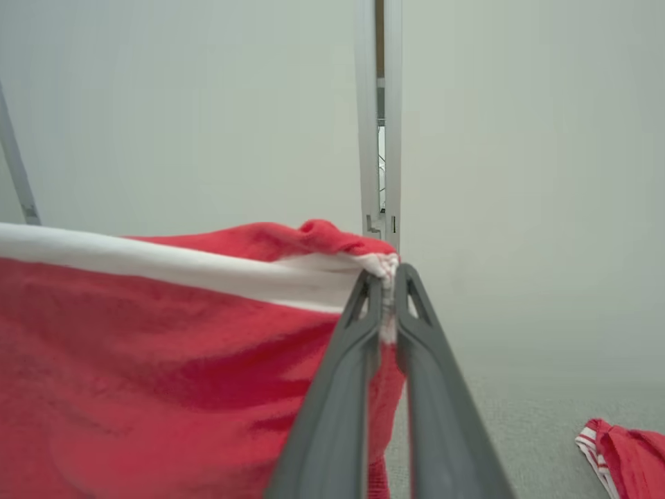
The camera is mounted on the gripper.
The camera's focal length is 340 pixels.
<question>Check whether the distance from the camera to the spot at (80,95) exceeds 53 cm. Yes or no?</question>
<answer>yes</answer>
<question>In this picture, how far from the camera is the spot at (260,285)? A rough figure will do.</question>
<answer>The spot at (260,285) appears at a camera distance of 13 cm.</answer>
<question>What depth does the camera see the spot at (606,106) at? A rough figure will do.</question>
<answer>The spot at (606,106) appears at a camera distance of 50 cm.</answer>
<question>depth from camera for the spot at (149,50)
A rough figure will do.</question>
<answer>In this image, the depth of the spot at (149,50) is roughly 75 cm.</answer>
<question>Tell me how far into the scene the spot at (616,69) sits, measured from the camera. A rough figure will do.</question>
<answer>The range from the camera to the spot at (616,69) is 48 cm.</answer>
<question>Which is nearer to the camera, would you say: the spot at (11,46) or the spot at (453,43)?</question>
<answer>Of the spot at (11,46) and the spot at (453,43), the camera is closer to the spot at (453,43).</answer>
<question>How long would a straight line from the spot at (149,50) to the spot at (80,95) be? A rough figure will do.</question>
<answer>A straight line from the spot at (149,50) to the spot at (80,95) would be 23 cm long.</answer>
